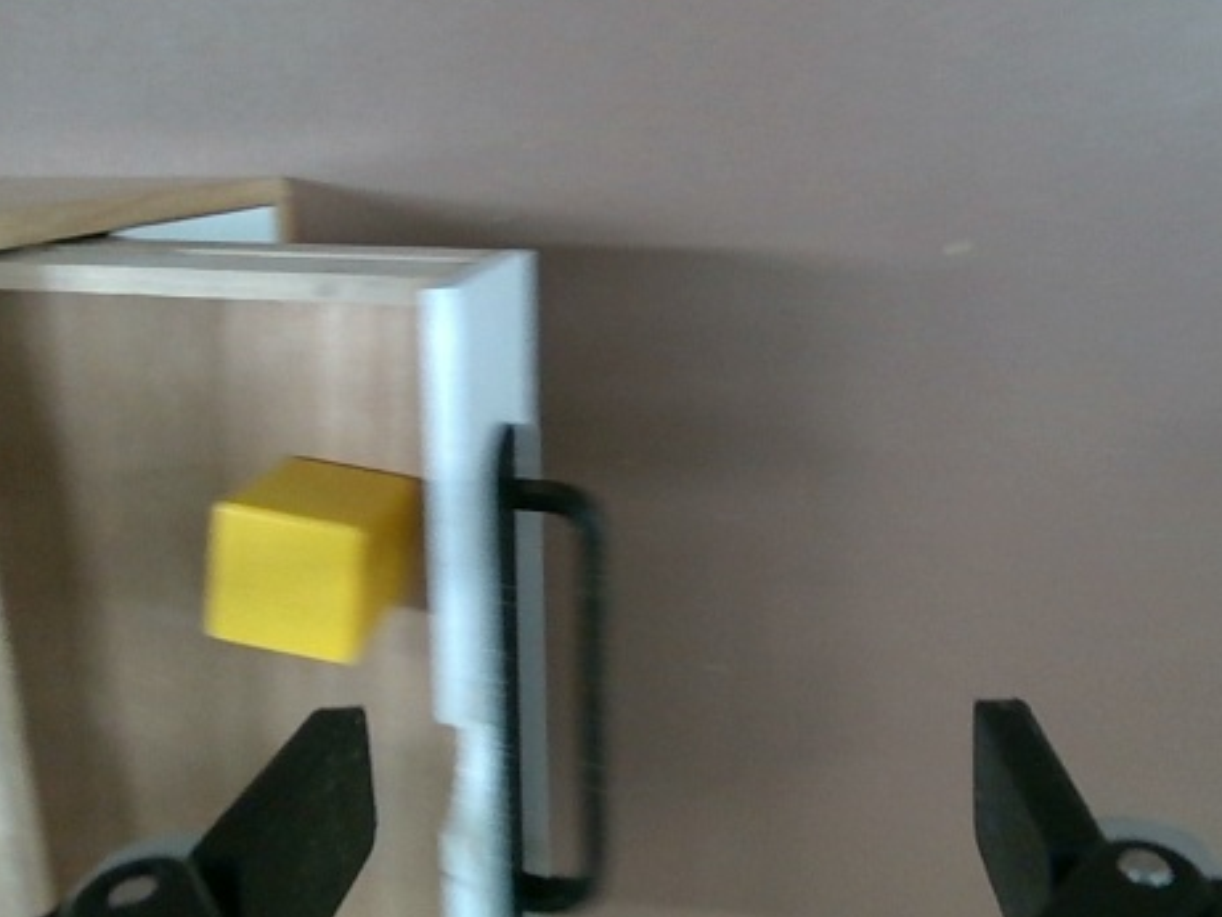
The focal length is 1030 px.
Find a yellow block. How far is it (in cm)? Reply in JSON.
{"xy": [319, 541], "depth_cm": 33.6}
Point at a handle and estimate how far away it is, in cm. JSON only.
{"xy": [536, 891], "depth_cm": 37.2}
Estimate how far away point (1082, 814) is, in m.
0.117
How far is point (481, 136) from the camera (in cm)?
47.1
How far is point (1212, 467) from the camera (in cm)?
46.5
